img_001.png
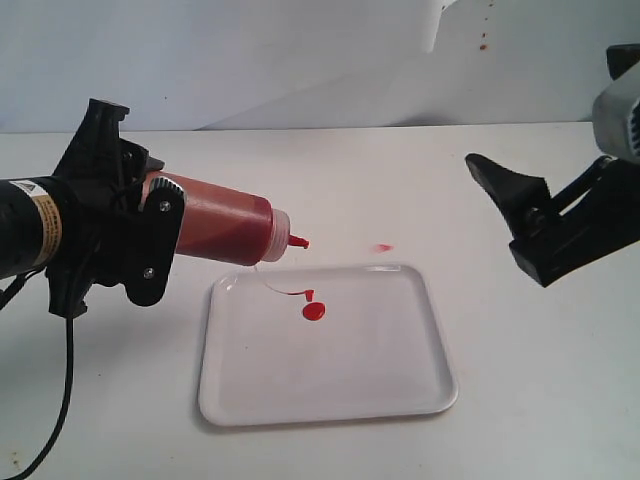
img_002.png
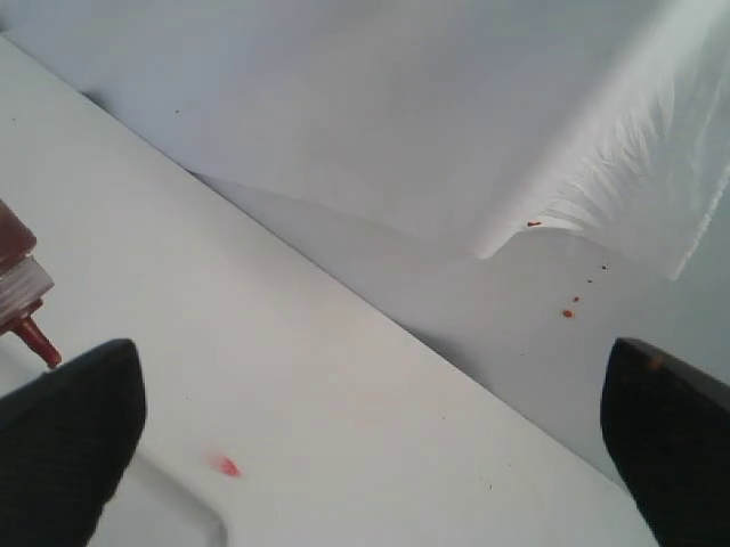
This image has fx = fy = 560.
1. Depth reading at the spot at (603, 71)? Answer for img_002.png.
roughly 17.2 inches
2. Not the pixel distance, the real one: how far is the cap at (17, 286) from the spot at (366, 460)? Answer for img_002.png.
roughly 12.8 inches
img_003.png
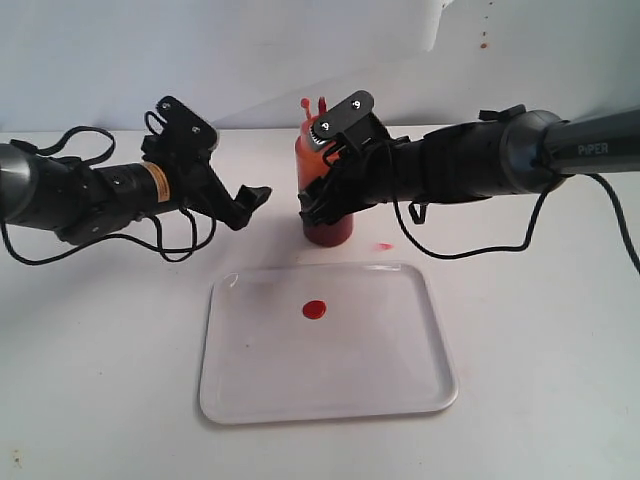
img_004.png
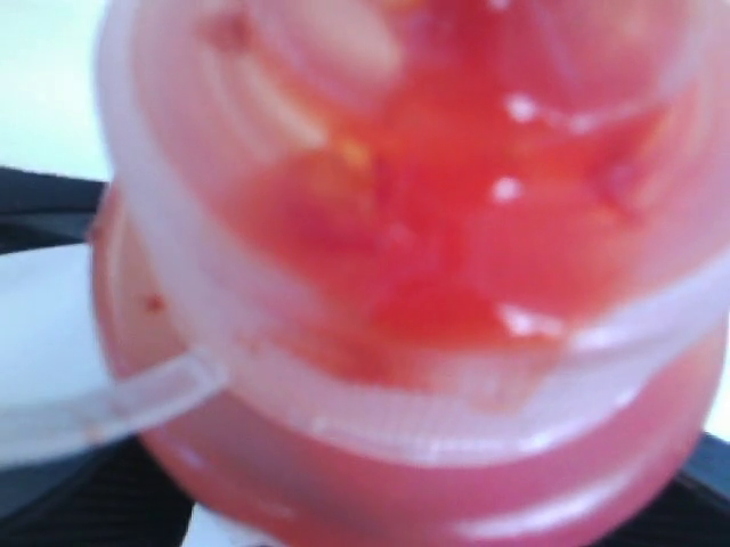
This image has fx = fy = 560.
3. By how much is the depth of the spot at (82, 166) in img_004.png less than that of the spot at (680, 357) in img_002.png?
12.6 inches
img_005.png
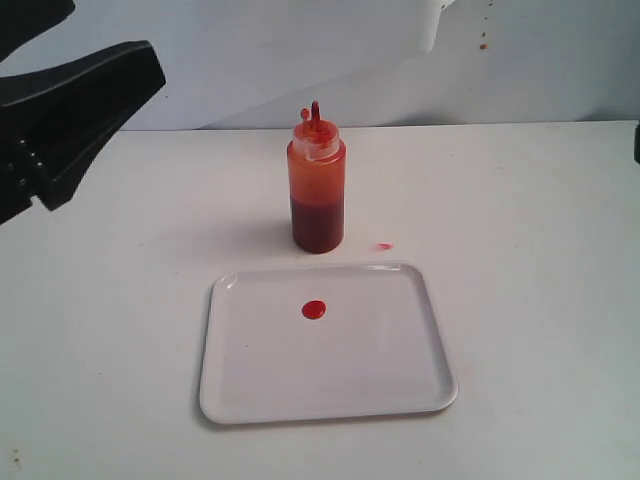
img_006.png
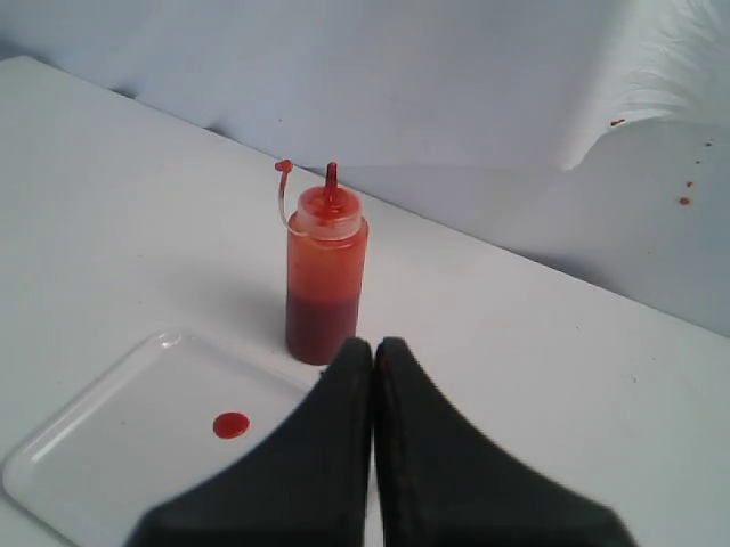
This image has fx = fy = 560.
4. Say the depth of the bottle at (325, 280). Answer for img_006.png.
roughly 18.6 inches
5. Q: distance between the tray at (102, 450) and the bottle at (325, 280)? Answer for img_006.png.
roughly 8.7 inches
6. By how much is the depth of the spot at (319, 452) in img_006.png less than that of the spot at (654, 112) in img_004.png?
9.5 inches
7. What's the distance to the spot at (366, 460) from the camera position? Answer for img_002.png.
roughly 19.7 inches
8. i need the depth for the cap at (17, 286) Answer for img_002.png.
roughly 11.1 inches
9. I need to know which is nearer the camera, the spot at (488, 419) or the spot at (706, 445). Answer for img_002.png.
the spot at (706, 445)
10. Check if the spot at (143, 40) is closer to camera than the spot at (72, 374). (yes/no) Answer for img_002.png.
no
